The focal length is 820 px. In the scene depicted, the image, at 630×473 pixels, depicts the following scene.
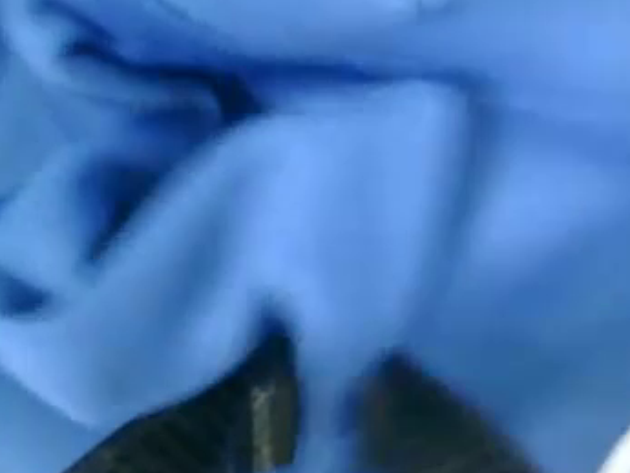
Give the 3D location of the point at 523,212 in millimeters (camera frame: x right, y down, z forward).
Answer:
(31, -3, 119)

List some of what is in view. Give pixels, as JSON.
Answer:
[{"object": "blue shirt", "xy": [207, 157]}]

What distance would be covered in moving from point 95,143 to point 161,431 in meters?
0.04

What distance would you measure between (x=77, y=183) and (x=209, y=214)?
1.9 centimetres

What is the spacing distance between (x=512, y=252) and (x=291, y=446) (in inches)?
1.74

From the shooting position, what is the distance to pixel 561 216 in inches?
4.70

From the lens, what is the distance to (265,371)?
12.2cm

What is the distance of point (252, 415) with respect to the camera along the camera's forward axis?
118 mm

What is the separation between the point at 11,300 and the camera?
0.398 feet

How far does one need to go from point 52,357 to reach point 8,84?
0.128 ft

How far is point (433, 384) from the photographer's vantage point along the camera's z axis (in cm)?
12.1

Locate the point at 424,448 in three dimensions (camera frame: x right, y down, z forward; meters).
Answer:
(0.014, 0.027, 0.106)

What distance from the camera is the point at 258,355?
0.411 ft

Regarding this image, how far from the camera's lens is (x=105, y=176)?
0.388 ft

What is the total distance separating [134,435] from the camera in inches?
4.20
